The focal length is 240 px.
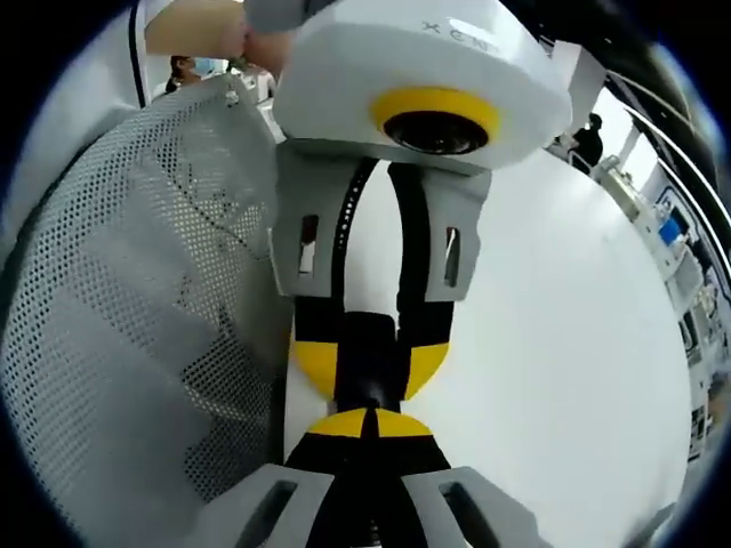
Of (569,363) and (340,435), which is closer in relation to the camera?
(340,435)

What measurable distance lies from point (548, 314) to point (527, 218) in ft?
0.527

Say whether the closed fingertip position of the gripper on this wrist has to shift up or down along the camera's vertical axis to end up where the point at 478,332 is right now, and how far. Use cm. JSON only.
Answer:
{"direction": "up", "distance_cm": 2.2}

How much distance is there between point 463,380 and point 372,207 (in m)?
0.187

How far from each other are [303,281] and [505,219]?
276 millimetres

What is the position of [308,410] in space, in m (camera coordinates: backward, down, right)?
(-0.137, 0.075, -0.037)

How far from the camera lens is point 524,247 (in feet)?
0.806

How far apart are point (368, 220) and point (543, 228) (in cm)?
26.2

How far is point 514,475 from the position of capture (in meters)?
0.117

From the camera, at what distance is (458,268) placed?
11.6cm

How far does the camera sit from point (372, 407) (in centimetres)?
13.7

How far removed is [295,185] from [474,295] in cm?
17.1

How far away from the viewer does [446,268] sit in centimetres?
12.3

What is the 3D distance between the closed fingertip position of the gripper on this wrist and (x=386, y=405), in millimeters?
19

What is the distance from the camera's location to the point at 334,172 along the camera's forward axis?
0.088 metres

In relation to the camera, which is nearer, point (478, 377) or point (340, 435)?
point (340, 435)

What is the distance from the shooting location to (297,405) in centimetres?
13.8

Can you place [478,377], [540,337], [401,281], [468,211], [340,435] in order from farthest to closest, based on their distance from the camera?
[540,337]
[478,377]
[401,281]
[468,211]
[340,435]

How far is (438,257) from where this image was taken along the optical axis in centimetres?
11.3

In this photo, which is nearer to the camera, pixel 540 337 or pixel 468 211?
pixel 468 211

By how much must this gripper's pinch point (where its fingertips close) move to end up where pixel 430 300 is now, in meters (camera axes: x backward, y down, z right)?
(0.005, -0.051, 0.022)

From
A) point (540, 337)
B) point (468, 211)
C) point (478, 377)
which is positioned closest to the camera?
point (468, 211)

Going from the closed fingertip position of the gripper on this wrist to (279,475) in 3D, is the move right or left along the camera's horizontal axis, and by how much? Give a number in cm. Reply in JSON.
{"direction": "left", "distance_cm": 3.7}

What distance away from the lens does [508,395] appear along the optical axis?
0.501 ft

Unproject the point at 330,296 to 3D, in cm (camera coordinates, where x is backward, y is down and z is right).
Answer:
(-12.0, 0.2, -1.8)

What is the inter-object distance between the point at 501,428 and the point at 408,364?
9.6 cm

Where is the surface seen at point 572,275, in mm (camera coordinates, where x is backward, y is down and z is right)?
(-236, -22, 275)
